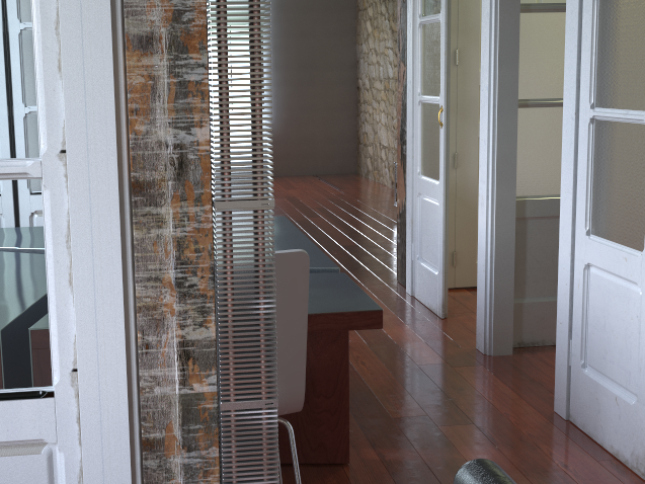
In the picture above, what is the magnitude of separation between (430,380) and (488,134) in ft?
3.72

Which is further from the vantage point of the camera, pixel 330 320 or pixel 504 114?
pixel 504 114

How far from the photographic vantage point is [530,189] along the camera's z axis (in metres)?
4.30

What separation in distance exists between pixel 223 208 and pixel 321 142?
9986 mm

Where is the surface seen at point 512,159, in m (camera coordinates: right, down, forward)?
(0.86, -0.38, 4.13)

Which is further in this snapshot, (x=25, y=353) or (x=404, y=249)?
(x=404, y=249)

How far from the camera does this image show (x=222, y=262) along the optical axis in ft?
5.60

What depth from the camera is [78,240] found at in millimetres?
1666

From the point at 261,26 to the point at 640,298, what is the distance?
187 centimetres

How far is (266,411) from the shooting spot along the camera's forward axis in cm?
177

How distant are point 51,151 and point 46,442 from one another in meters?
0.58

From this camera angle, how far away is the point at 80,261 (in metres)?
1.67

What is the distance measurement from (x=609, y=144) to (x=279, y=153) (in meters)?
8.53

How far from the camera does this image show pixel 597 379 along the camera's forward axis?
3.30 metres

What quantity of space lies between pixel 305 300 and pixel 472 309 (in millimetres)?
3072

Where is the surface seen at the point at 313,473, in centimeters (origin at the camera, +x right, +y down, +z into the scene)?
(-3, 77, 305)

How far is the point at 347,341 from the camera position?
3032 mm

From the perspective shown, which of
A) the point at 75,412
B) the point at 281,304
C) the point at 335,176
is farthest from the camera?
the point at 335,176

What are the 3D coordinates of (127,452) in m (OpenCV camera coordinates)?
(-0.39, 0.41, 1.76)

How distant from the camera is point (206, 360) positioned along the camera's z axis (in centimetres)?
175

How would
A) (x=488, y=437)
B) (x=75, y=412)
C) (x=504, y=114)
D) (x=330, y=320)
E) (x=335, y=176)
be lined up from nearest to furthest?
1. (x=75, y=412)
2. (x=330, y=320)
3. (x=488, y=437)
4. (x=504, y=114)
5. (x=335, y=176)

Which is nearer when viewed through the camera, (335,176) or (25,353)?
(25,353)

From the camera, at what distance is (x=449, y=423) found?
11.4 ft
